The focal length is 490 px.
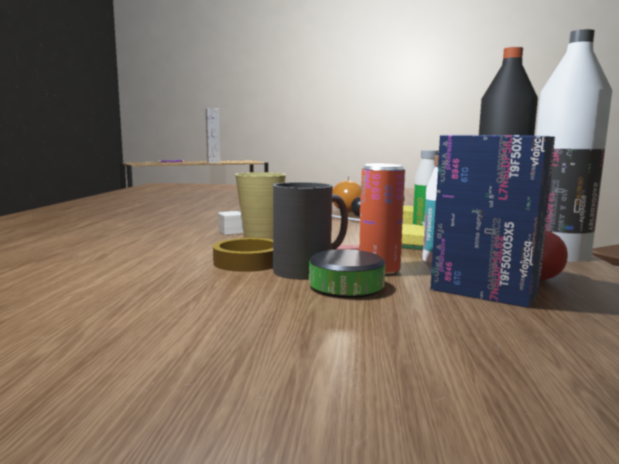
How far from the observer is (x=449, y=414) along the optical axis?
0.304 metres

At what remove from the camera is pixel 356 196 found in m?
1.081

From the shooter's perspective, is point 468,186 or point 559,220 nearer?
point 468,186

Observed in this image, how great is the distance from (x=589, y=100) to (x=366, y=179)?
32.1cm

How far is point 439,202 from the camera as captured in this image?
52.8 cm

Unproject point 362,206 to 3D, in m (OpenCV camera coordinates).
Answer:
(0.065, -0.031, 0.601)

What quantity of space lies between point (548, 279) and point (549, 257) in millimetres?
47

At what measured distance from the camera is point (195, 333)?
0.423m

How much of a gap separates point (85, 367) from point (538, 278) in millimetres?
454

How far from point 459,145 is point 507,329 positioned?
0.625 ft

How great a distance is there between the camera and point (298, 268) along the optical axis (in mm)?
581

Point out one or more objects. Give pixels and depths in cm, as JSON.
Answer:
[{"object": "box", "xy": [491, 216], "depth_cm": 50.0}, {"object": "can", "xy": [382, 213], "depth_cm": 58.4}]

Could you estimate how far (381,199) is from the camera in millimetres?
582

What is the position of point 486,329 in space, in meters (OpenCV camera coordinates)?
(0.158, 0.087, 0.438)

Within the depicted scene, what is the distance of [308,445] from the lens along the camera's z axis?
0.892 feet

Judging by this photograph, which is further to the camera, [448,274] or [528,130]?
[528,130]

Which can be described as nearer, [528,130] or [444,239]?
[444,239]

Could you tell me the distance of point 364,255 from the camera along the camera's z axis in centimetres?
55.9
